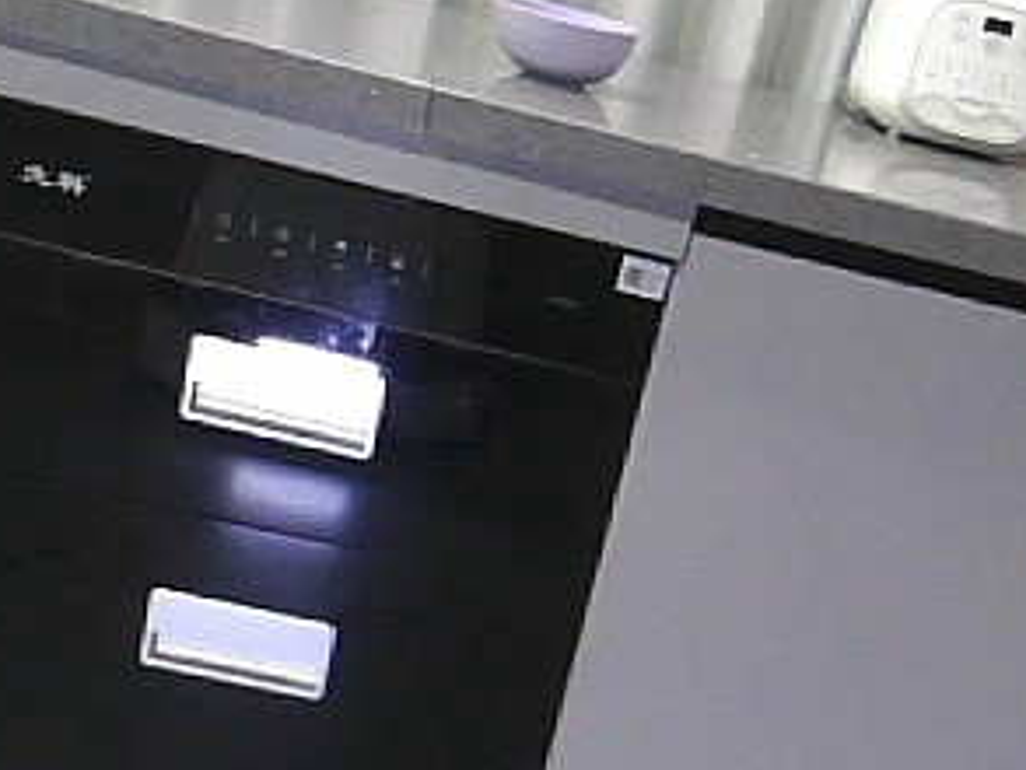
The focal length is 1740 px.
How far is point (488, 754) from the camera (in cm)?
163.1
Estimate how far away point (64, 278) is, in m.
1.450
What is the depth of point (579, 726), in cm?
161.9
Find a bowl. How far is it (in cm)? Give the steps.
Pixel: (572, 47)
Edge pixels: (496, 25), (620, 60)
Size in pixels = √((620 − 496)² + (60 − 25)²) = 129 px
True size ≈ 11.5 cm
Distance = focal length × true size / size in pixels = 1740 × 11.5 / 129 = 155.1 cm
